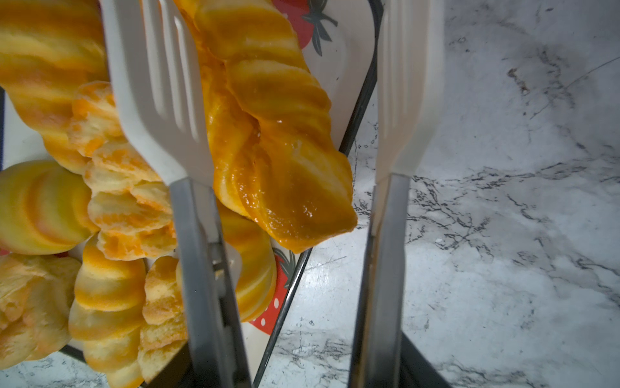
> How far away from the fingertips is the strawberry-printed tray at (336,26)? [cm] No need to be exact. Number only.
16
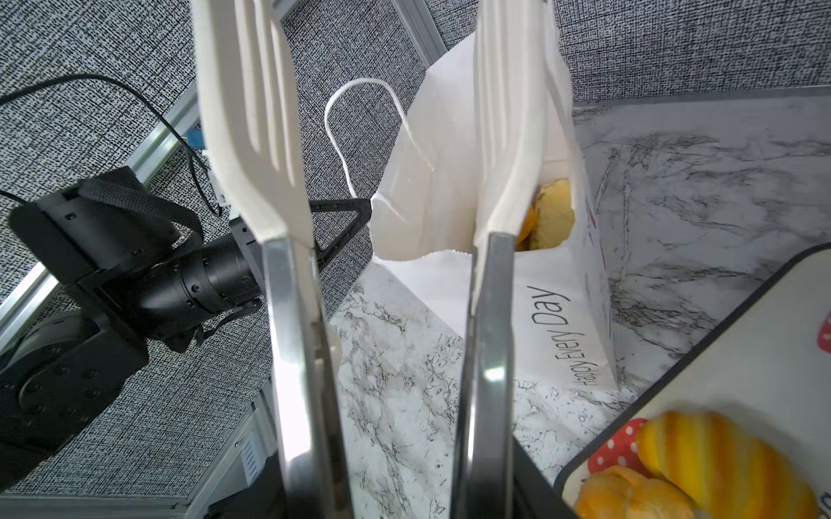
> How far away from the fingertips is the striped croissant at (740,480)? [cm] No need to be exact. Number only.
27
